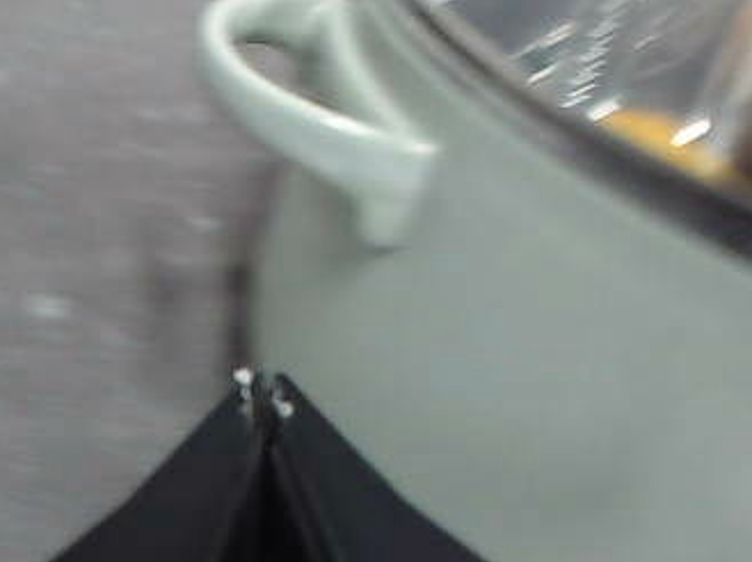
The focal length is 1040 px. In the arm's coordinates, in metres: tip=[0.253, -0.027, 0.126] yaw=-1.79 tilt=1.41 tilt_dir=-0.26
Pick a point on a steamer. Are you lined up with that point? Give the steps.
Steamer: pixel (590, 339)
Spot straight below the gripper: below the image
Gap right in the image ≈ 0.061 m
Gap up in the image ≈ 0.043 m
Image right, in the arm's axes = (cos(yaw), sin(yaw)) = (cos(-1.79), sin(-1.79)) = (-0.217, -0.976)
Image up, in the arm's axes = (-sin(yaw), cos(yaw)) = (0.976, -0.217)
Move = gap right × image right + gap up × image up = 0.061 × (-0.217, -0.976) + 0.043 × (0.976, -0.217) = (0.029, -0.069) m
Target = tip + move = (0.253, -0.027) + (0.029, -0.069) = (0.282, -0.096) m
Length of the move = √(0.029² + (-0.069)²) = 0.075 m
Lined up (within 0.02 m)? 0.075 ≥ 0.02, so no
